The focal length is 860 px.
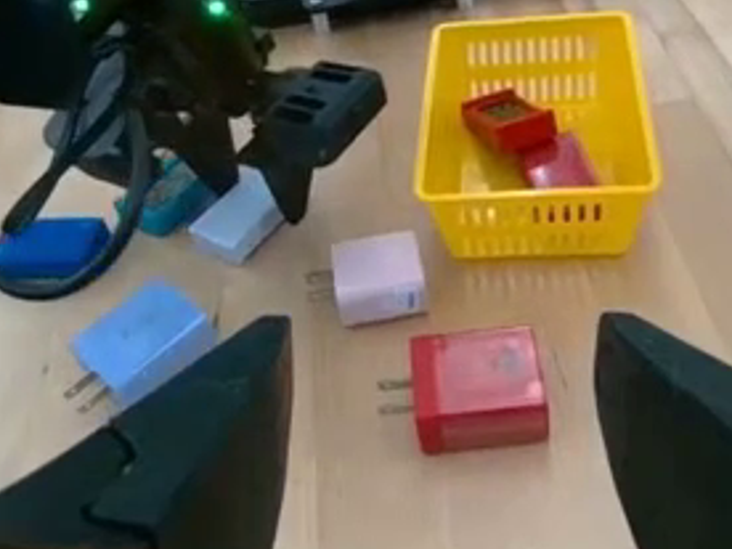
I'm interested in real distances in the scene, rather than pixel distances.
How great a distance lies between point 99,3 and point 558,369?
246mm

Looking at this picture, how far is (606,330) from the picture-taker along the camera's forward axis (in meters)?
0.10

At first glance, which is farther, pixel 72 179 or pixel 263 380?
pixel 72 179

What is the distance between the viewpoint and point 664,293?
410 mm

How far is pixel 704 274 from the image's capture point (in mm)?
414

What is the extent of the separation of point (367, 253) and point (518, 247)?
0.249 feet

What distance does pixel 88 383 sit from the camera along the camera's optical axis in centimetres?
43.2

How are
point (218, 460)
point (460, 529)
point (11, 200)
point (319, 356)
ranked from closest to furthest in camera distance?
point (218, 460), point (460, 529), point (319, 356), point (11, 200)

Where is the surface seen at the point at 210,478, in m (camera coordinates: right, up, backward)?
(-0.013, -0.017, -0.072)

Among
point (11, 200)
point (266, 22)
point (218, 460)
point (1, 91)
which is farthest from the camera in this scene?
point (266, 22)

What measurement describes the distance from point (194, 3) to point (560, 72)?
23.0cm

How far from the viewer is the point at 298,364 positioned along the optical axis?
0.42 meters

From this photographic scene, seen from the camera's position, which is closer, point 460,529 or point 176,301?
point 460,529

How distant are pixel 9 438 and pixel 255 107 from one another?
0.20 m

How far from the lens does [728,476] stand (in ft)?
0.25

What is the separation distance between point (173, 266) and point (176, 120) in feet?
0.38

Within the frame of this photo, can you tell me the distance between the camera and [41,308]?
1.554 ft

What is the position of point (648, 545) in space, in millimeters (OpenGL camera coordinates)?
(30, -28, -93)

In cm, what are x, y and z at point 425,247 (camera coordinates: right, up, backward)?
(3.2, 1.5, -45.7)

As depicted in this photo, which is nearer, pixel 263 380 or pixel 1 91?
pixel 263 380

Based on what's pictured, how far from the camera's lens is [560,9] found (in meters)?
0.59

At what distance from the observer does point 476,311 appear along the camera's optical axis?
42.2 centimetres

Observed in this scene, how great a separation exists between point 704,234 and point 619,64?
0.363 ft
